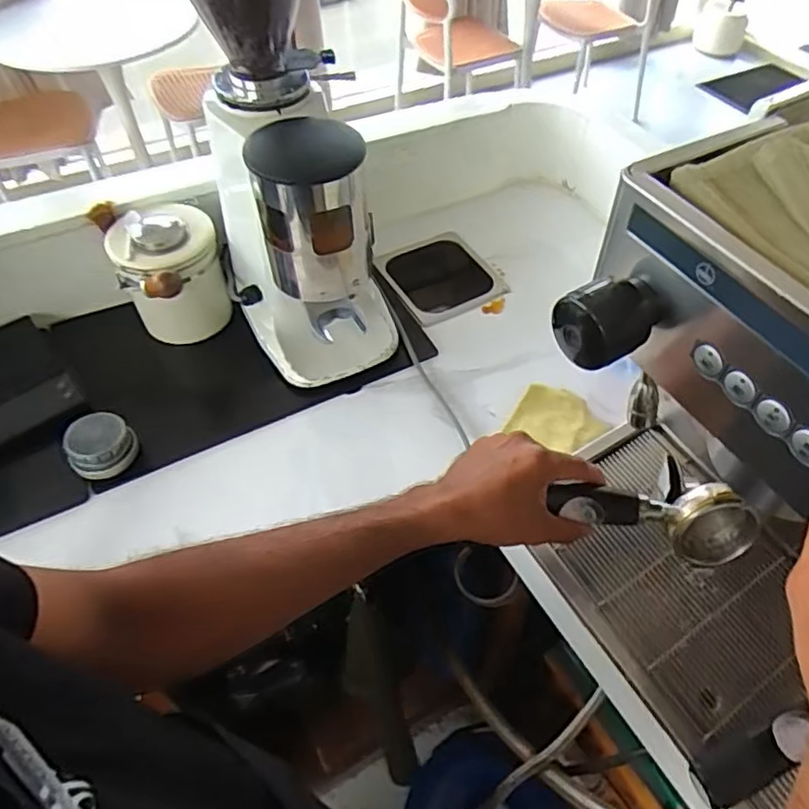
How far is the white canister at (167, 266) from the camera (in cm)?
85.4
